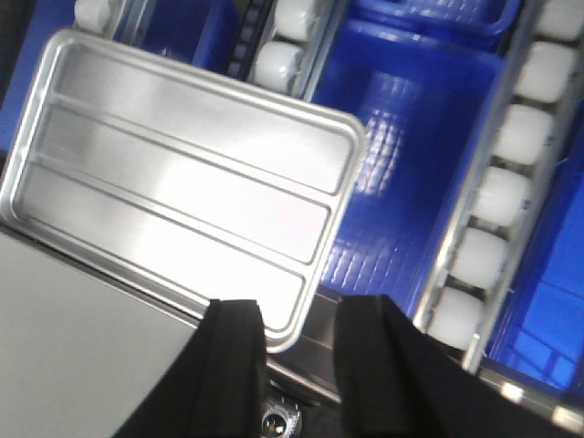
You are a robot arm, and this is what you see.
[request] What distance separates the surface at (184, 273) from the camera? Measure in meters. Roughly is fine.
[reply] 0.28 m
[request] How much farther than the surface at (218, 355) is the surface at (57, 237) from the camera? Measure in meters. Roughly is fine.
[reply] 0.21 m
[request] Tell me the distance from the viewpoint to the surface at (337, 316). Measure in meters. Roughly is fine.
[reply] 0.10 m
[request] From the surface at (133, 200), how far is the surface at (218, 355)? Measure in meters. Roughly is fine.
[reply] 0.22 m
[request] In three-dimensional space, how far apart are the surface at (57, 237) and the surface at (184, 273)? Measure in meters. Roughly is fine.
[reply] 0.09 m
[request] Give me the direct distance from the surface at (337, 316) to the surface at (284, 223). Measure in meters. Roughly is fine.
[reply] 0.16 m
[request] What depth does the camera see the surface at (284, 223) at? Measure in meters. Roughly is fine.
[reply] 0.26 m
